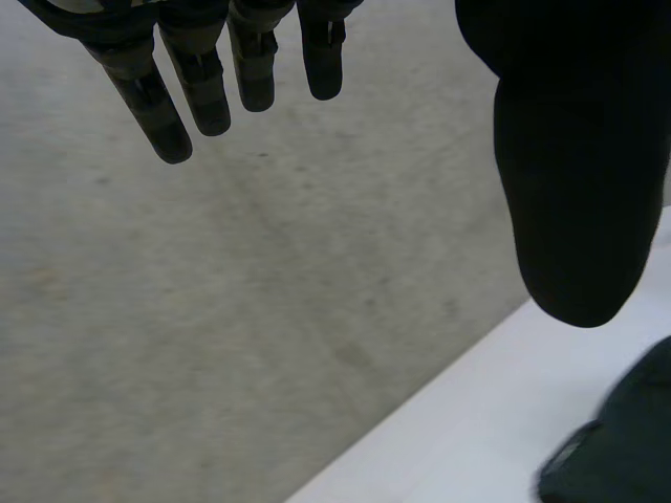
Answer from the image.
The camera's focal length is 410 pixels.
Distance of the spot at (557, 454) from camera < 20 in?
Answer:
yes
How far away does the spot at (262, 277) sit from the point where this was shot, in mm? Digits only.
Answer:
584
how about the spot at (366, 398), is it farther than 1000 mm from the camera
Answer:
no
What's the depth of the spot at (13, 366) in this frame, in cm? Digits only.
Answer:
47.9
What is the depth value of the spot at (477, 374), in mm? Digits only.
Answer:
555
